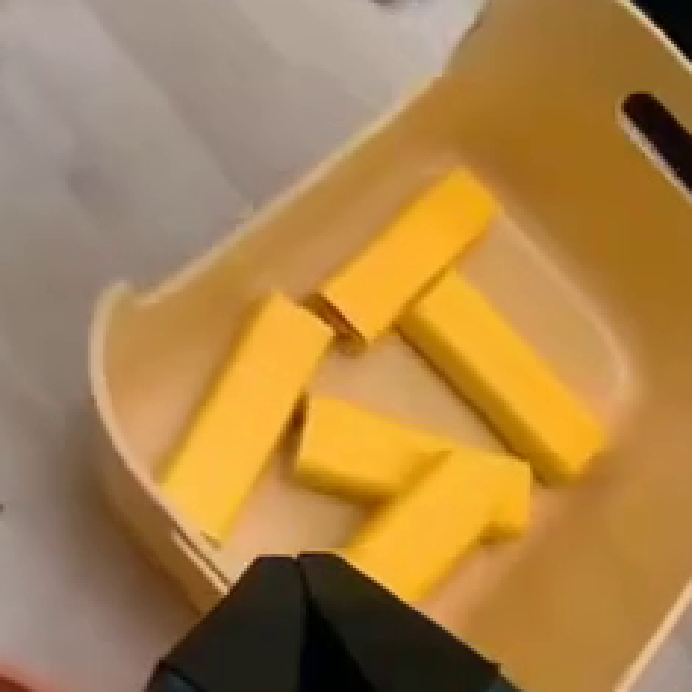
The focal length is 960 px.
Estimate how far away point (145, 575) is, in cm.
26.5
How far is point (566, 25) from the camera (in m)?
0.275
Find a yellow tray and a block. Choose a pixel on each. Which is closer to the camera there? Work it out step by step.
Yellow tray: at (687, 304), depth ~ 30.6 cm
Block: at (216, 463), depth ~ 26.5 cm
Depths: 26.5 < 30.6
Closer: block
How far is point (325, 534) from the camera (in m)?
0.284
